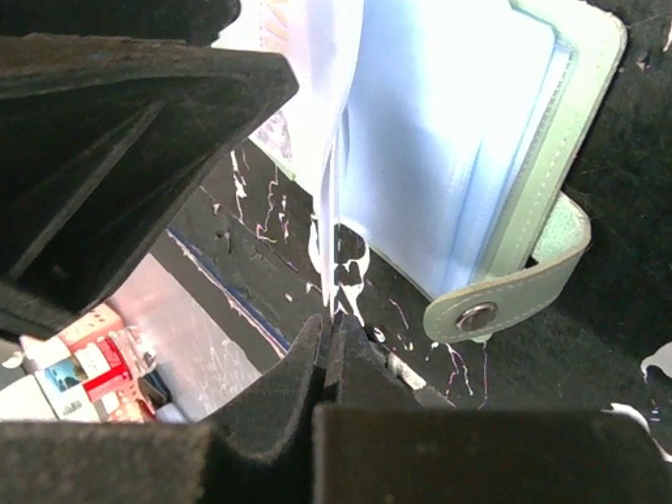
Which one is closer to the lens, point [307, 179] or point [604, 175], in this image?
point [604, 175]

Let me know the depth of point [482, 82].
13.7cm

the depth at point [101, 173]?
12.1cm

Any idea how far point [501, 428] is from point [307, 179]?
19.0cm

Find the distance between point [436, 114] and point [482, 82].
1.8cm

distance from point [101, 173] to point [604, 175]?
11.1cm

